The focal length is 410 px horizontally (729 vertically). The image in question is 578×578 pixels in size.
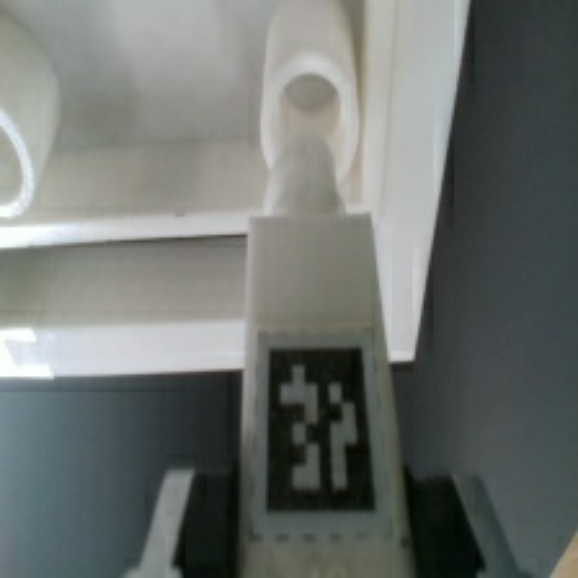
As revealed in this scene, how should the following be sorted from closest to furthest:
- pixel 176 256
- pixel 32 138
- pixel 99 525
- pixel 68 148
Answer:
pixel 32 138 < pixel 68 148 < pixel 176 256 < pixel 99 525

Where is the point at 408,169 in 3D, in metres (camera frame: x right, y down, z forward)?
(0.042, -0.023, 0.146)

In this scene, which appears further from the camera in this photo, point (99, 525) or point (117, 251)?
point (99, 525)

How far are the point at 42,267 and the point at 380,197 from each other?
0.161 meters

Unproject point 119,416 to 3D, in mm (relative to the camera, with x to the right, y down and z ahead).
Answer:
(-112, 48, 266)

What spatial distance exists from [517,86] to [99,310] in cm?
18.7

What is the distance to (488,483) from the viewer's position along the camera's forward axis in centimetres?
29.8

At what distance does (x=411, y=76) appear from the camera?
132mm

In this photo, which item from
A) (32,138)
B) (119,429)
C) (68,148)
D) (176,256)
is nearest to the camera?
(32,138)

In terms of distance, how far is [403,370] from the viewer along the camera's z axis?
244 millimetres

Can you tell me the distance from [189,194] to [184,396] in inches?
4.60

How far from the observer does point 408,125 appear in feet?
0.457

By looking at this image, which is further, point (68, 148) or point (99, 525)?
point (99, 525)

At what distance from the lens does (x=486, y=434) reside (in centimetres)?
27.1

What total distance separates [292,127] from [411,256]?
0.056 meters

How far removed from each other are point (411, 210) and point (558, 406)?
0.170 metres

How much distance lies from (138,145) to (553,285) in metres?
0.207

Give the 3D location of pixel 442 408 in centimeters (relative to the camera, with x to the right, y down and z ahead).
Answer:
(9.5, 4.5, 26.0)

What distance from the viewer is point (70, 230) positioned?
0.158m

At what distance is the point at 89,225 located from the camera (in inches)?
6.20

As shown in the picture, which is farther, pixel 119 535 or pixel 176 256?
pixel 119 535

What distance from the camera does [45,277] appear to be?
0.641 feet

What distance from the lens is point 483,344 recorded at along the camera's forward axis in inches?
9.16
